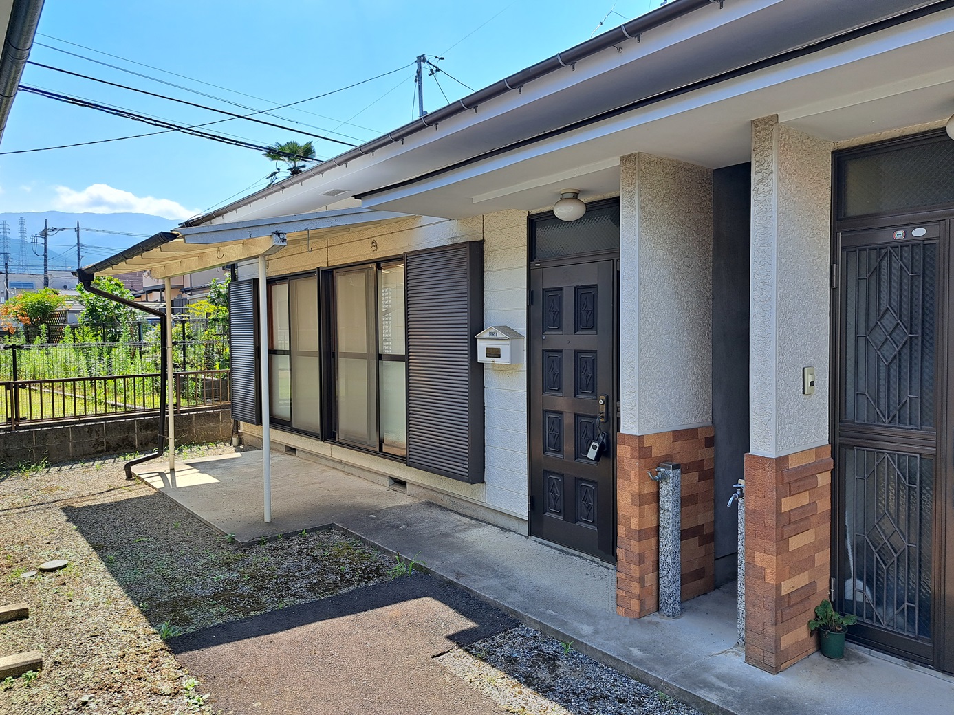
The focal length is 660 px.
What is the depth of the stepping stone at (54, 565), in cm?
455.8
